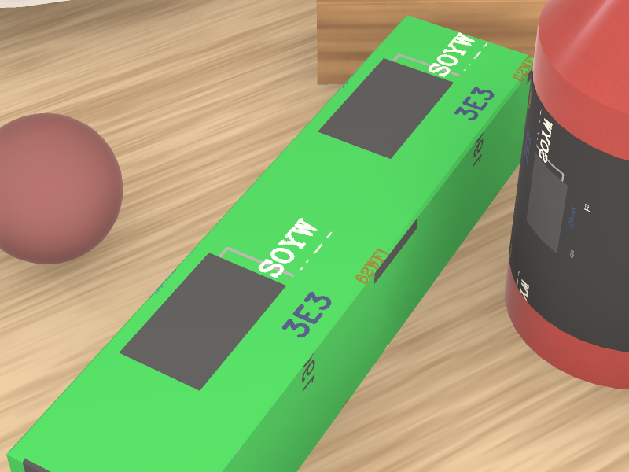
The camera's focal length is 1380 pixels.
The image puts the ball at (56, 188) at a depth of 37 cm.
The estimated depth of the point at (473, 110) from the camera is 39 cm.
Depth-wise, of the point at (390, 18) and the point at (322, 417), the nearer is the point at (322, 417).
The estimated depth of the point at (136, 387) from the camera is 32 cm.
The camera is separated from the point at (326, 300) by 34 cm.
